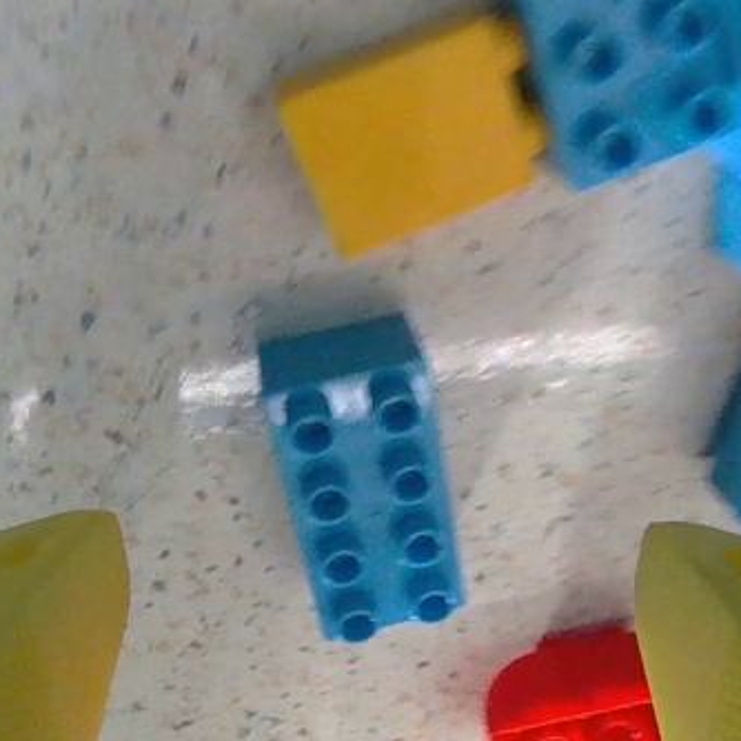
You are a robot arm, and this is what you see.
Q: Using the usual image convention with the origin at the top-left corner, which has a smaller row index: the blue brick located at (358, 471) or the yellow brick located at (413, 134)?
A: the yellow brick
Q: If a level laser beam moves upward across the image from its bottom, which of the yellow brick located at (413, 134) or the blue brick located at (358, 471) does it cross first?
A: the blue brick
